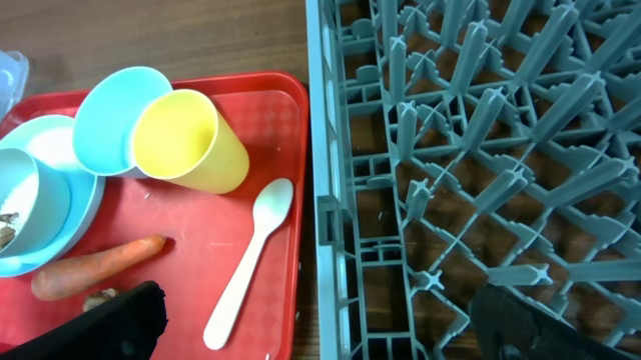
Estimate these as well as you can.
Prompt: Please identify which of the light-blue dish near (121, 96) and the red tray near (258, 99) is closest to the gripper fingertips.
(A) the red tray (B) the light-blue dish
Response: A

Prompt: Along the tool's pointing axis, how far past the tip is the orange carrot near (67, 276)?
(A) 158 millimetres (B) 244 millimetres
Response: A

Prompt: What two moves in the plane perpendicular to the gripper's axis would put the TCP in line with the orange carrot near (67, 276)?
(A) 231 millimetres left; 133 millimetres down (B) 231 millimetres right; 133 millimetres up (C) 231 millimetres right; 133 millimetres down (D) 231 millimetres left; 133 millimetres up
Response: A

